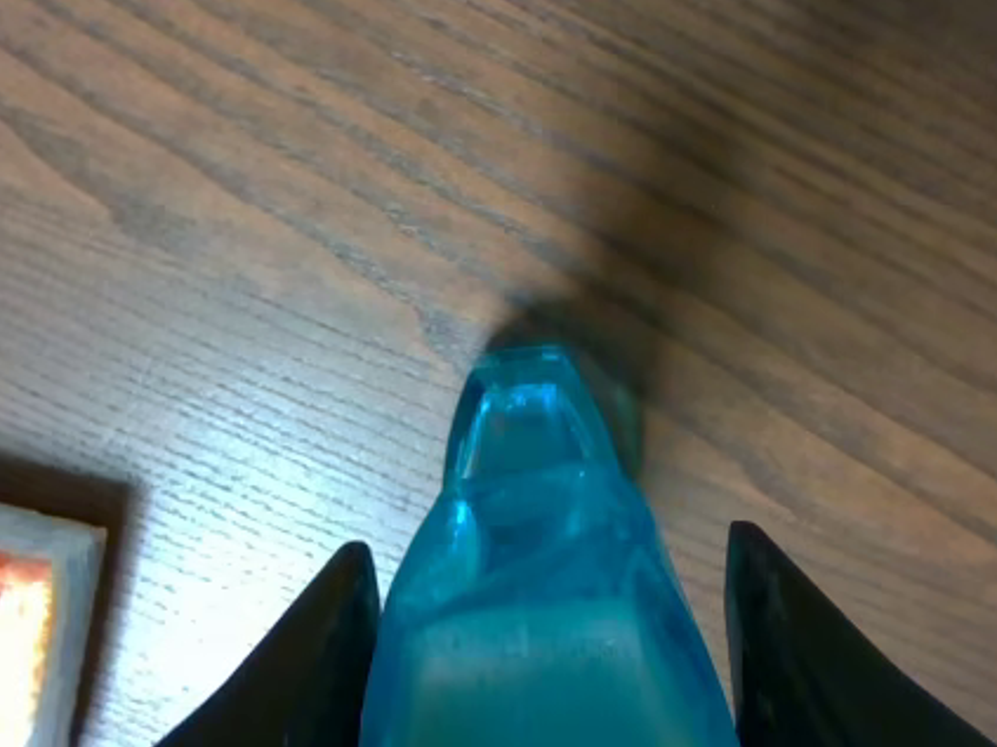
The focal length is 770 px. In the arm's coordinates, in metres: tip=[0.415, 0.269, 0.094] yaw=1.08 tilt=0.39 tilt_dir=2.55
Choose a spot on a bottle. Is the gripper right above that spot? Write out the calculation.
Bottle: at (538, 646)
Where the gripper would land: (533, 604)
Gap right in the picture ~ 0.000 m
Gap up in the picture ~ 0.000 m
Picture right, in the arm's axes = (cos(yaw), sin(yaw)) = (cos(1.08), sin(1.08)) = (0.471, 0.882)
Picture up, in the arm's axes = (-sin(yaw), cos(yaw)) = (-0.882, 0.471)
Move = gap right * picture right + gap up * picture up = 0.000 * (0.471, 0.882) + 0.000 * (-0.882, 0.471) = (0.000, 0.000) m
Target = tip + move = (0.415, 0.269) + (0.000, 0.000) = (0.415, 0.269) m
Length of the move = sqrt(0.000**2 + 0.000**2) = 0.000 m
Lined up (within 0.02 m)? 0.000 < 0.02, so yes
